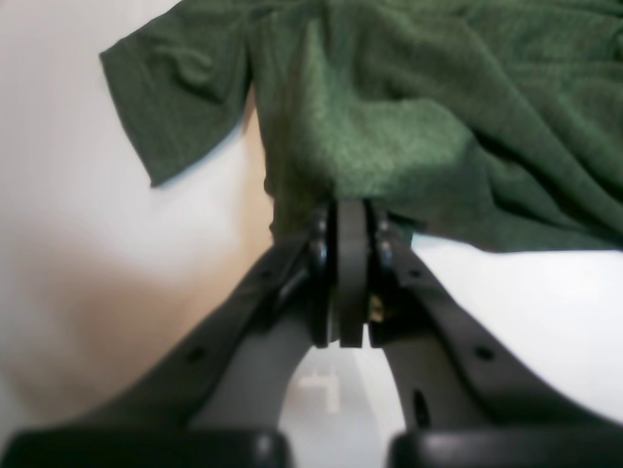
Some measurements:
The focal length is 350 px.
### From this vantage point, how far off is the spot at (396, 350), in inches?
3.5 inches

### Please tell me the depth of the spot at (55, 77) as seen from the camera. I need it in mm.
276 millimeters

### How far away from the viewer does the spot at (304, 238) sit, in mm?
100 millimeters

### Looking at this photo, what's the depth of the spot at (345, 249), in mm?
97 millimeters

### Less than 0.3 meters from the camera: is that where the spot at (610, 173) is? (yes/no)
yes

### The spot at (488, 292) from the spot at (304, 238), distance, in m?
0.145 meters

